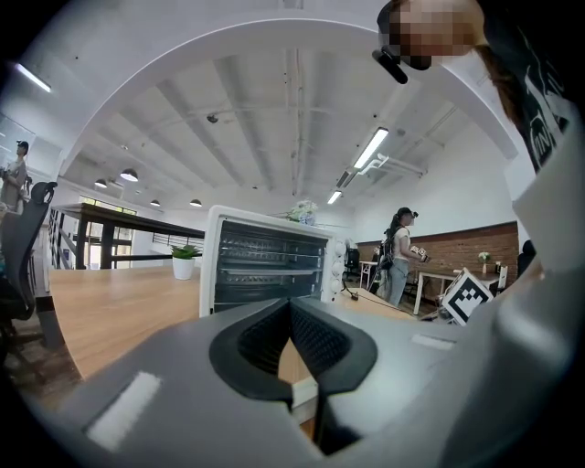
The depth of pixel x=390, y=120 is 172.9 cm.
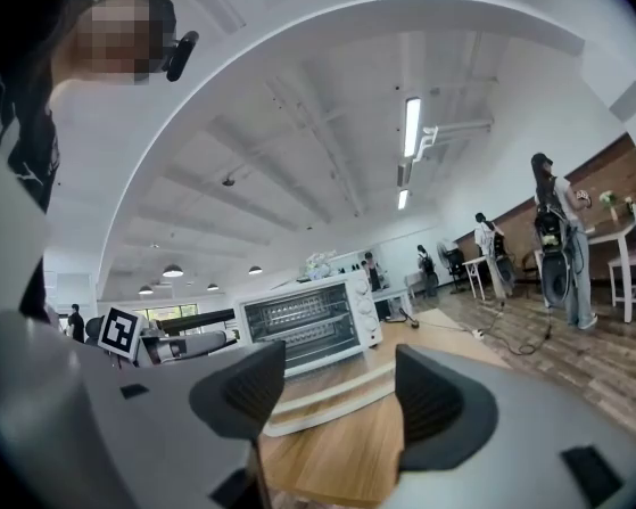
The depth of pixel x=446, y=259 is 455.3 cm.
